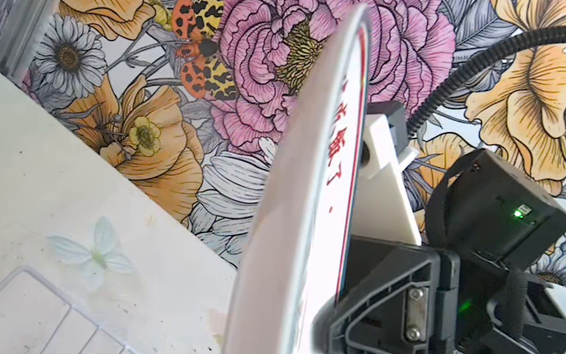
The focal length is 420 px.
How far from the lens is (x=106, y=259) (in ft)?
1.651

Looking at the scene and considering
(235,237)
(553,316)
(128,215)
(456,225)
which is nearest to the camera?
(456,225)

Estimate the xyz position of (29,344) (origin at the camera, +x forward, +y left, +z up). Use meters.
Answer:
(0.369, 0.245, -0.150)

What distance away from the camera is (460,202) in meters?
0.320

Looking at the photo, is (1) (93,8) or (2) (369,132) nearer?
(2) (369,132)

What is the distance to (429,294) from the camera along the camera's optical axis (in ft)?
0.816

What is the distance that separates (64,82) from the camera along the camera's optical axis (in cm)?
66.2

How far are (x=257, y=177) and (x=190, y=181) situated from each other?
0.384 ft

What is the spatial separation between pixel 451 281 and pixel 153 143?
1.795 ft

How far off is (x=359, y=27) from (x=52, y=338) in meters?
0.420

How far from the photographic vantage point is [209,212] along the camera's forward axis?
73.3 cm

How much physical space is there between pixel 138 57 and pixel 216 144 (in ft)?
0.571

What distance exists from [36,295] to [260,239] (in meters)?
0.424

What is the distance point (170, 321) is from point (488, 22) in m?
0.542

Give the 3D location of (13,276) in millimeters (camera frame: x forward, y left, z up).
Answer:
(395, 278, -96)

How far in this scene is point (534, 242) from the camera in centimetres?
31.6

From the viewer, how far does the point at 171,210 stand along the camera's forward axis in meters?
0.738

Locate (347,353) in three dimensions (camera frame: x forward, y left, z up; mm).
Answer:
(217, -31, -84)

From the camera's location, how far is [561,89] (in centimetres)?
62.2

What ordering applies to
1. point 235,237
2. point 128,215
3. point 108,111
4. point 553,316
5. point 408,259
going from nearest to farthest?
point 408,259, point 553,316, point 128,215, point 108,111, point 235,237

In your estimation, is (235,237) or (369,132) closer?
(369,132)

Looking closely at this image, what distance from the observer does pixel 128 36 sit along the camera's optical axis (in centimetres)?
62.7
